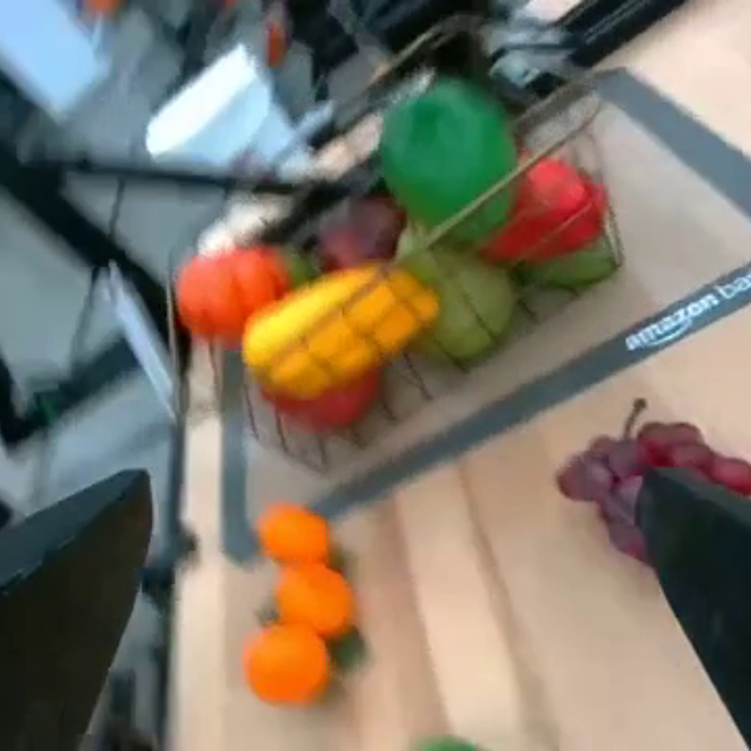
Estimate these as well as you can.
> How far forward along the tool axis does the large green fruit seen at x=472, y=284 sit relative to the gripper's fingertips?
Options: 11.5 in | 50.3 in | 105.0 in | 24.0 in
11.5 in
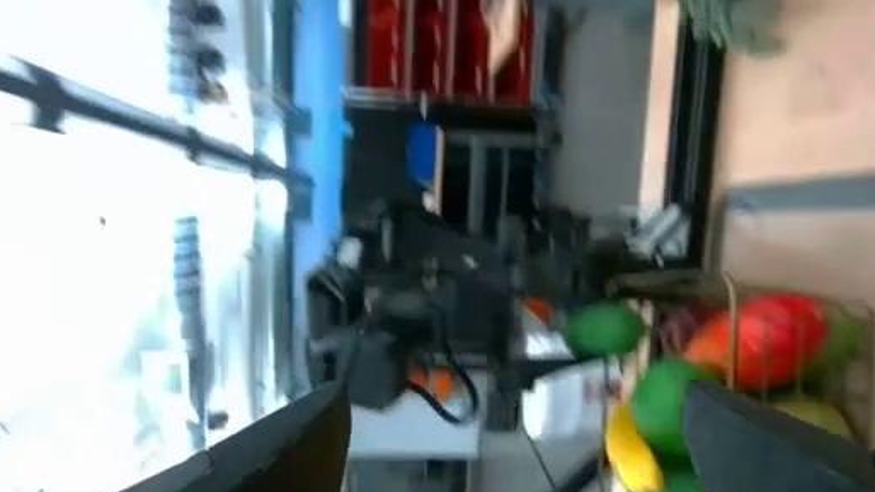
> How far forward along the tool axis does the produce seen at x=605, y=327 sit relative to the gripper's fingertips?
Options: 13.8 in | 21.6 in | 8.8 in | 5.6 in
13.8 in
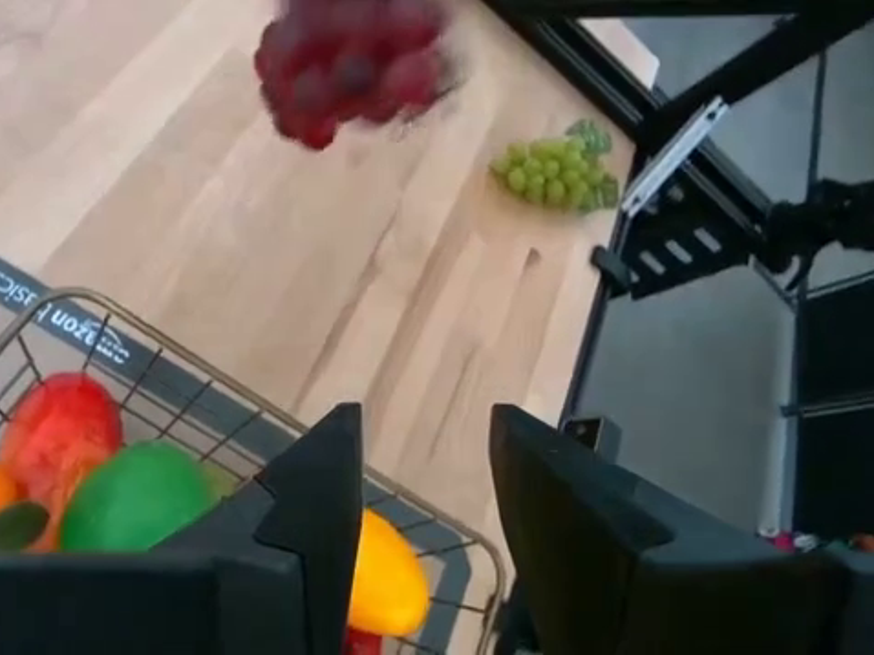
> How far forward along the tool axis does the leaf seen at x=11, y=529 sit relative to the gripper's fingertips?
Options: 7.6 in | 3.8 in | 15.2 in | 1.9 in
3.8 in
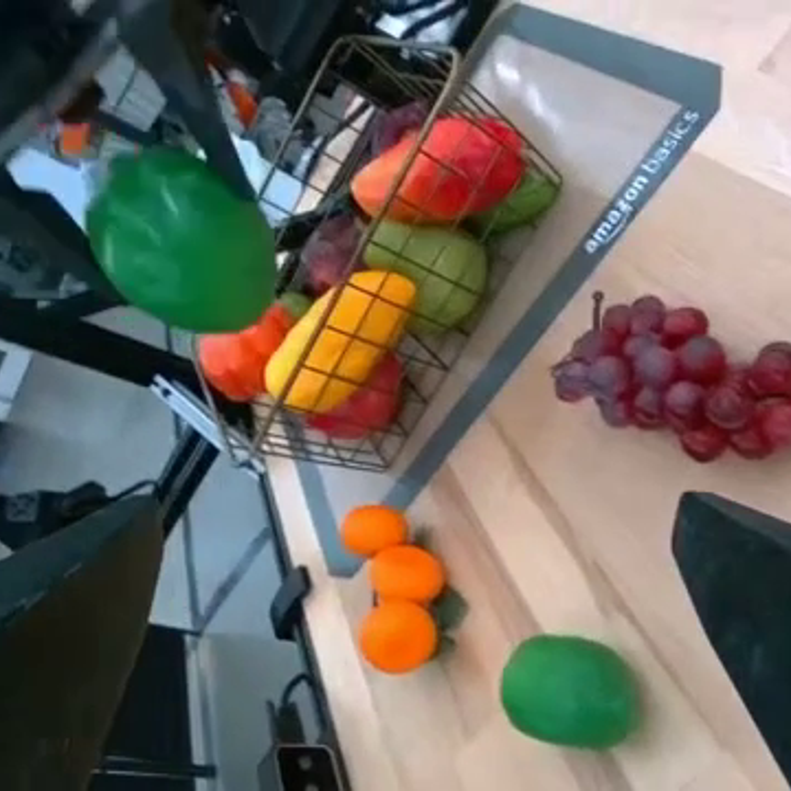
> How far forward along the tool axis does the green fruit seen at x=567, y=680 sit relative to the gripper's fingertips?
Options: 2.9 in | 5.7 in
5.7 in
